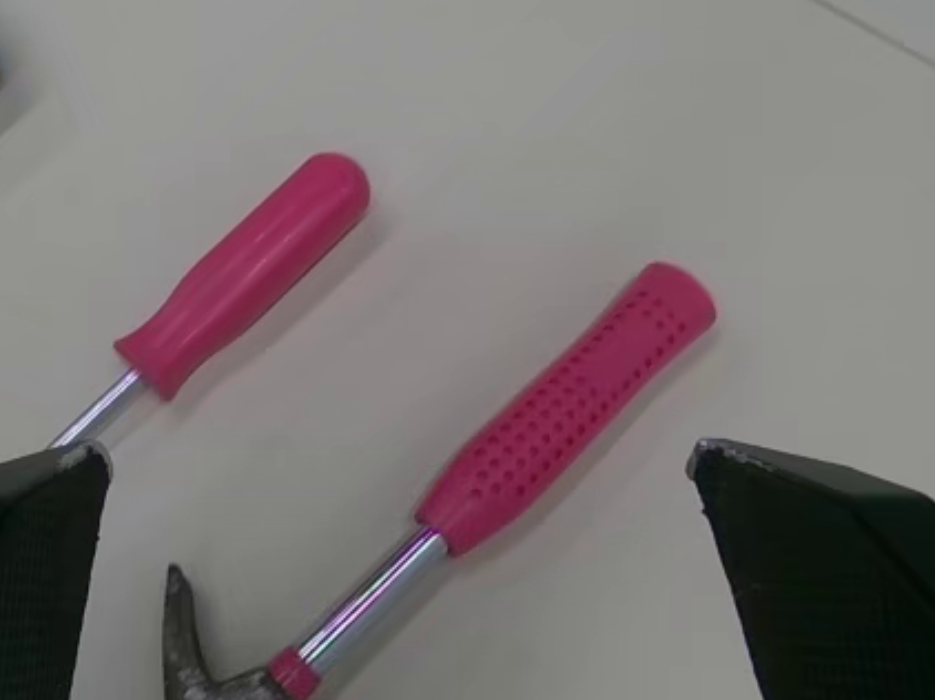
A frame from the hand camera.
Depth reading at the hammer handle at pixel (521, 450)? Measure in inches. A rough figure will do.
9 inches
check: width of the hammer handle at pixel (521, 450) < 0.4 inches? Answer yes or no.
no
